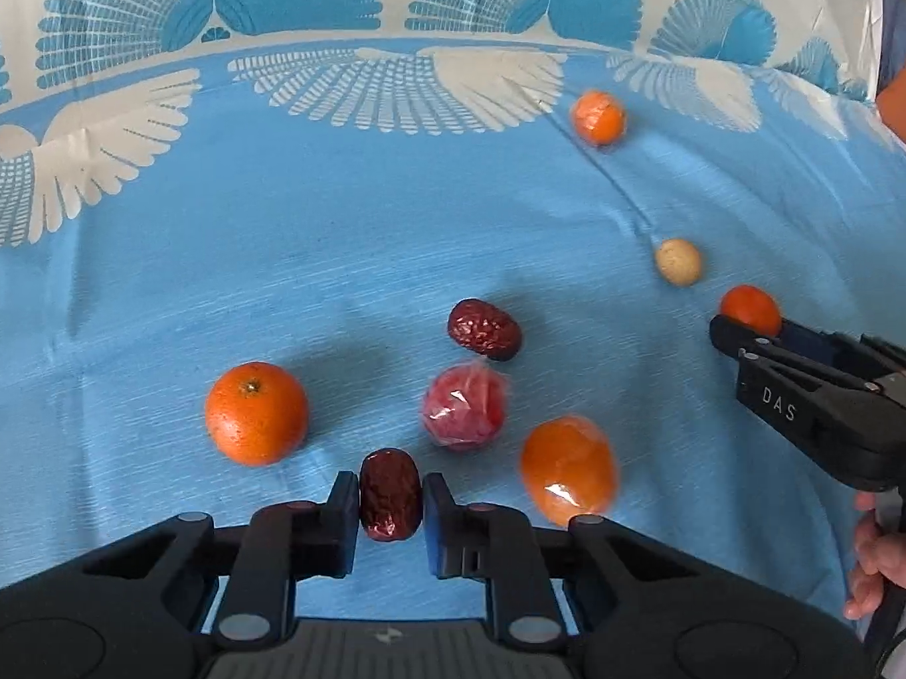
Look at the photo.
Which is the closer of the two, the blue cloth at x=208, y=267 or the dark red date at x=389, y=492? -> The dark red date is in front.
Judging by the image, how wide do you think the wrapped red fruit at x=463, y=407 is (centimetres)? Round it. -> Roughly 3 centimetres.
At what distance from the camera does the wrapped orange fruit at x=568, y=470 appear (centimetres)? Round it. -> 16 centimetres.
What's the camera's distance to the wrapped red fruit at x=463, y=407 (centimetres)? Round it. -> Somewhere near 17 centimetres.
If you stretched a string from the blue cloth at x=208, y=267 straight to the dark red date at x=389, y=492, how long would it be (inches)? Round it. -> approx 6 inches
